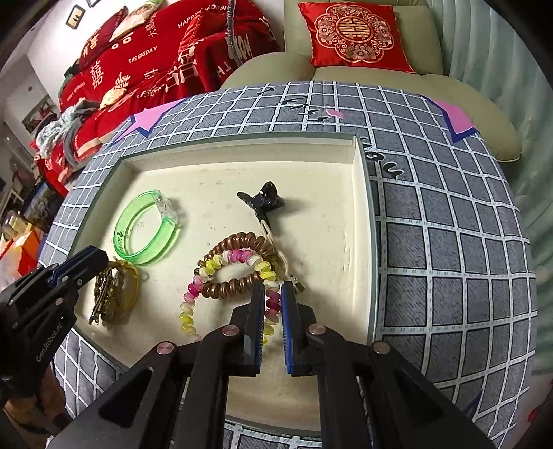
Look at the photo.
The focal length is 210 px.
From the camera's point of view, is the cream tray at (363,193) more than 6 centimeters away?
yes

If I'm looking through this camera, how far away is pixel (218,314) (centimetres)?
13.8 centimeters

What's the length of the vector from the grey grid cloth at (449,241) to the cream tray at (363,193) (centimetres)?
9.2 centimeters

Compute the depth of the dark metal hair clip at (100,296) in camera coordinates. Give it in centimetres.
14.2 centimeters

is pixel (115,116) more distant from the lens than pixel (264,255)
yes

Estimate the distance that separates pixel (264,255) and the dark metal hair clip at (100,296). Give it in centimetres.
15.8 centimeters

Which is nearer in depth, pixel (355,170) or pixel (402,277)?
pixel (402,277)

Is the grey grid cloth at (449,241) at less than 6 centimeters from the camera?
no

